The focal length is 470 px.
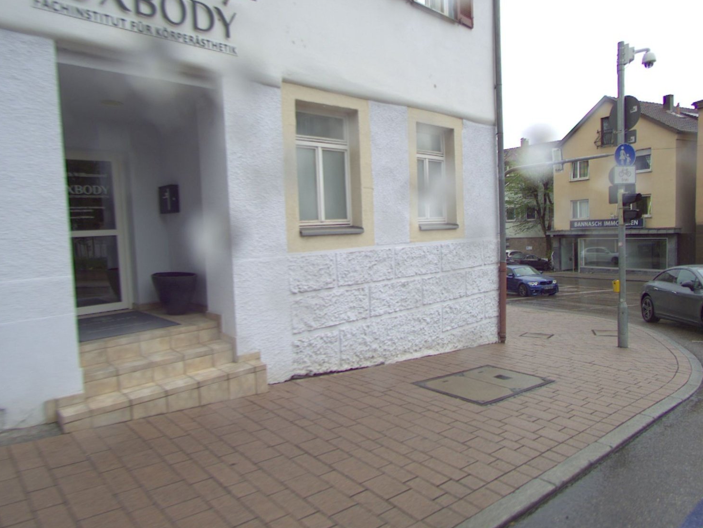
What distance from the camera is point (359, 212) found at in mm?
6147

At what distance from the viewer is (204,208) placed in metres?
5.22

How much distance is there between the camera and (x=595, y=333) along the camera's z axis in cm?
1022

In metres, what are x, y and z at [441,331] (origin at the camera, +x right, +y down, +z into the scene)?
(1.37, 0.99, 7.29)

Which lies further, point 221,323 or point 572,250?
point 572,250

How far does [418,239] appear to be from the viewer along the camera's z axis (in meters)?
6.84

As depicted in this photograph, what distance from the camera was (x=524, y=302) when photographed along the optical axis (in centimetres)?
2035

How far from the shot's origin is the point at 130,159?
19.7ft

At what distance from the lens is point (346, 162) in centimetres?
611

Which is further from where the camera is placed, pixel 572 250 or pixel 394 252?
pixel 572 250

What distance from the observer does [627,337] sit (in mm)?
9531

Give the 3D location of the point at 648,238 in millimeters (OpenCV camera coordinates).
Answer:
(20356, -1671, 33009)

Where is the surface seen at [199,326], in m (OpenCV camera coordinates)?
(-1.60, 0.63, 4.94)

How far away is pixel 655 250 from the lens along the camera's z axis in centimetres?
3349

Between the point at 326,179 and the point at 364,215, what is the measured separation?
26.2 inches

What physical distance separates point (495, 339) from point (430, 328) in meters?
1.80

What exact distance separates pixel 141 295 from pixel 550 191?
44143mm

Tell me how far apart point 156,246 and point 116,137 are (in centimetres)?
141

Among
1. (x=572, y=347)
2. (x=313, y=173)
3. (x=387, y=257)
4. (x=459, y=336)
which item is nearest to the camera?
(x=313, y=173)

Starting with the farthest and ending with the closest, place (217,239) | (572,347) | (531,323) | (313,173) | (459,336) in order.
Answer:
(531,323)
(572,347)
(459,336)
(313,173)
(217,239)

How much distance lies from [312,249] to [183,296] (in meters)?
1.57

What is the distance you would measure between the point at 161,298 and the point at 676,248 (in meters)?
32.2

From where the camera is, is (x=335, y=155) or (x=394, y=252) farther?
(x=394, y=252)
